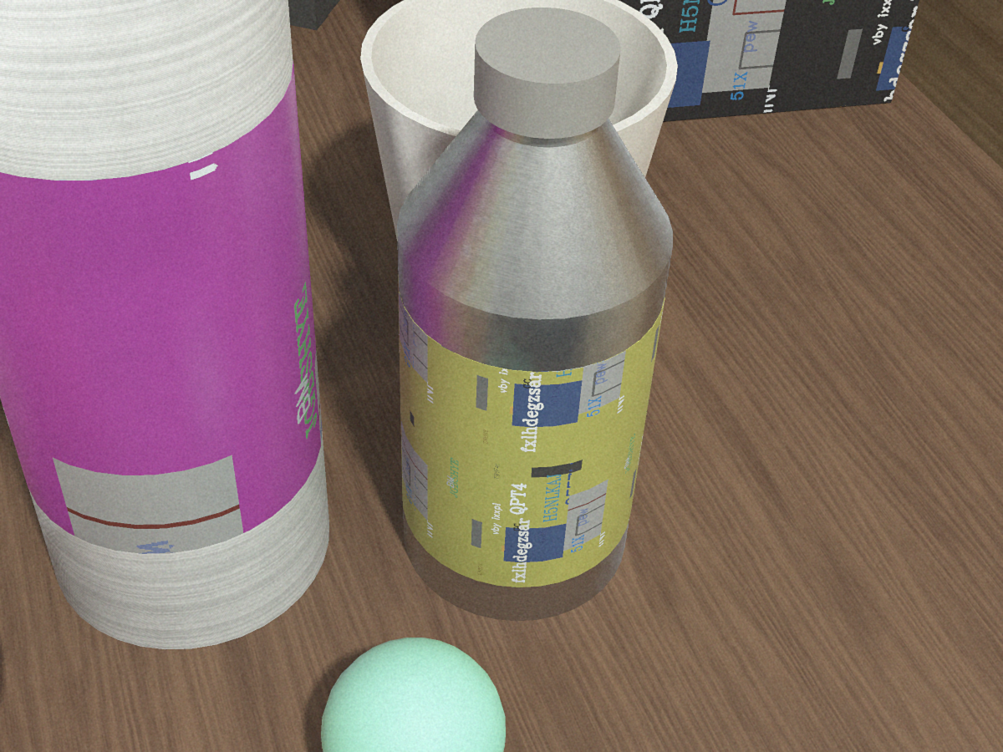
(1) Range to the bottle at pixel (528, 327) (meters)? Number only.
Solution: 0.292
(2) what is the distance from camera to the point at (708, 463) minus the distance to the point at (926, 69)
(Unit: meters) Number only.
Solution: -0.191
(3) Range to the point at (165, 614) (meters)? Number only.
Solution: 0.345
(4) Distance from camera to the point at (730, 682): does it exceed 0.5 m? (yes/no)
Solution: no
